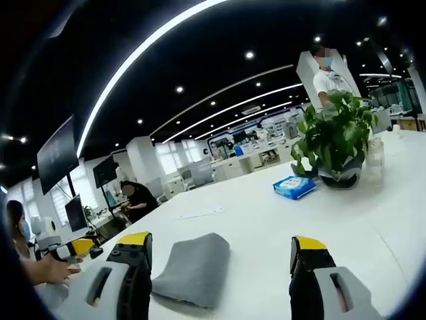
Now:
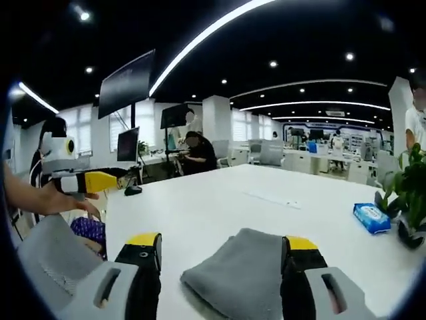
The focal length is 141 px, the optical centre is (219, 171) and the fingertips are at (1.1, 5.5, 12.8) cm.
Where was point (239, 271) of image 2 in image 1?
[179, 270]
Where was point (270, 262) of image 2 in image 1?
[197, 257]
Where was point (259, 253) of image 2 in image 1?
[189, 254]
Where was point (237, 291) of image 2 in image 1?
[180, 281]
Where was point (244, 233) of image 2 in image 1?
[176, 246]
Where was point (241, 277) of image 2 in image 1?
[181, 273]
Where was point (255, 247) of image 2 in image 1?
[185, 252]
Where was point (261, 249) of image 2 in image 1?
[189, 252]
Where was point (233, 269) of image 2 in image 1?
[174, 270]
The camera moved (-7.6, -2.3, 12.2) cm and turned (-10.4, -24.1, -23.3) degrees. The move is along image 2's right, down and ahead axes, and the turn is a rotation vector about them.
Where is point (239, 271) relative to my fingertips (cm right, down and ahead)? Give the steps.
Same point in image 1: (179, 270)
Lens distortion: large, but it mostly cancels out here
With the camera's turn undone = (179, 270) rotated by (10.4, 24.1, 23.3) degrees = (213, 222)
Parallax in y = 222 - 271 = -49 px
Pixels from centre = 222 - 171 = 51 px
Depth = (focal length * move down - pixels from centre * move ahead) / parallax = (141 * (-2.3) - 51 * 12.2) / (-49) = (-324.3 - 622.2) / (-49) = -946.5 / (-49) = 19.3 cm
Right of the camera ~ 3.4 cm
Down from the camera ~ 16.9 cm
Offset = (right, down, depth) - fingertips = (3.4, 16.9, 19.3) - (1.1, 5.5, 12.8) = (2.3, 11.4, 6.5) cm
Between the fingers? no
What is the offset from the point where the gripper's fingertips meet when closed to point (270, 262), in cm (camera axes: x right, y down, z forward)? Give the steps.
Same point in image 1: (197, 257)
Lens distortion: too large to triangulate
Estimated depth ~ 18.5 cm
Right of the camera ~ 8.3 cm
Down from the camera ~ 15.0 cm
Offset = (right, down, depth) - fingertips = (8.3, 15.0, 18.5) - (1.1, 5.5, 12.8) = (7.2, 9.5, 5.7) cm
Between the fingers? no
